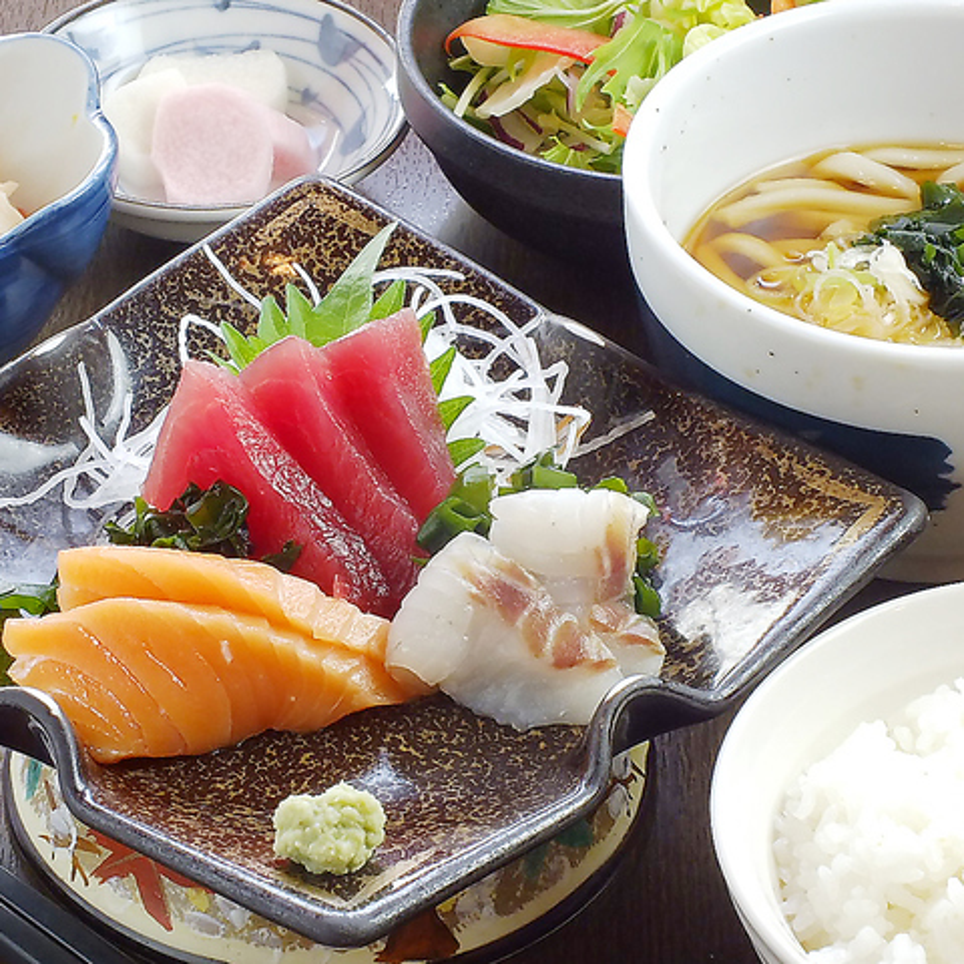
From the image, estimate how long the salmon sashimi slice seen at (193, 673) really is.
2.7 inches

Tell me if the white fish sashimi seen at (533, 611) would slide into a 3 inches opening without touching the sides.
Yes

Width of the salmon sashimi slice seen at (193, 673) please.
1.0 inches

